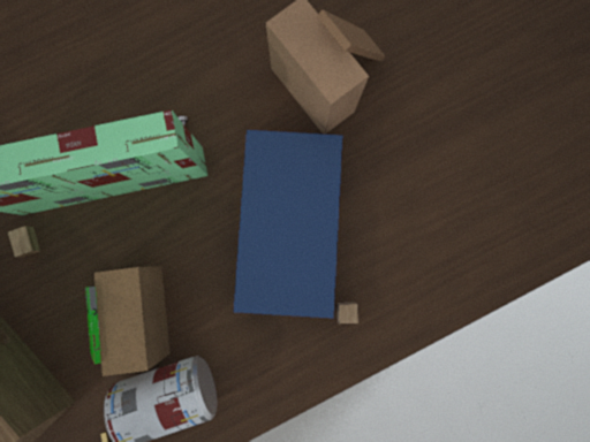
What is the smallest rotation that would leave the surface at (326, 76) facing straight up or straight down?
Approximately 0 degrees

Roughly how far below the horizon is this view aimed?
Approximately 85 degrees

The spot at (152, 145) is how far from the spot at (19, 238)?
Approximately 26.1cm

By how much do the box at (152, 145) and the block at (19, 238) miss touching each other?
Approximately 1.9cm

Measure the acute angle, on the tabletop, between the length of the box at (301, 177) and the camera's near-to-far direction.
Approximately 4 degrees

